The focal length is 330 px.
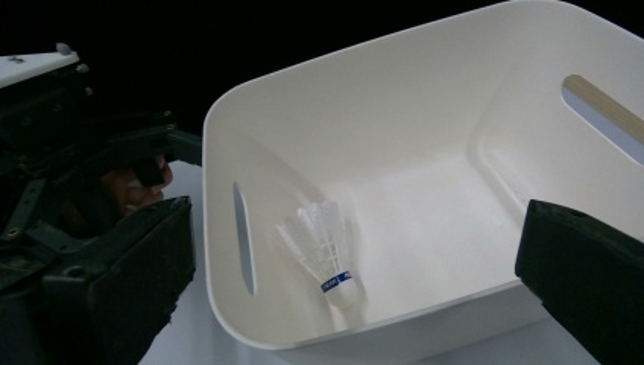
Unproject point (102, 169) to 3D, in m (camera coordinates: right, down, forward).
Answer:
(-0.156, -0.009, 0.234)

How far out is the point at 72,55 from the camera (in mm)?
201

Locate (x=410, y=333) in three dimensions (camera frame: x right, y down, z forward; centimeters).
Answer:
(3.9, 6.6, 14.3)

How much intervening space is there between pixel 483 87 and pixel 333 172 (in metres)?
0.153

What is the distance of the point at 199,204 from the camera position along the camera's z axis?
364mm

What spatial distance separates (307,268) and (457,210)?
0.147m

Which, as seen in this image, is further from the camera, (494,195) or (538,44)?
(494,195)

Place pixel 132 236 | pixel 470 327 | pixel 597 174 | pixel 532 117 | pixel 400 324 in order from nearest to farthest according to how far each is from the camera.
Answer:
1. pixel 132 236
2. pixel 400 324
3. pixel 470 327
4. pixel 597 174
5. pixel 532 117

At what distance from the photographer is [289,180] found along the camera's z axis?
1.002 ft

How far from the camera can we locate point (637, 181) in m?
0.213

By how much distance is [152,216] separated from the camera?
0.076m

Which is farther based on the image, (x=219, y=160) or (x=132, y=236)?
(x=219, y=160)

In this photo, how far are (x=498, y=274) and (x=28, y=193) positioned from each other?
32.8 cm

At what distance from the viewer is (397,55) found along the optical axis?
0.814 feet

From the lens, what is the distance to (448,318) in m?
0.137

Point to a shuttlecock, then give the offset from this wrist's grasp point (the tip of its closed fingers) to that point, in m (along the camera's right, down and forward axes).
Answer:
[327, 254], offset (-0.004, 0.054, 0.166)

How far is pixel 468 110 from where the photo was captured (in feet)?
0.990
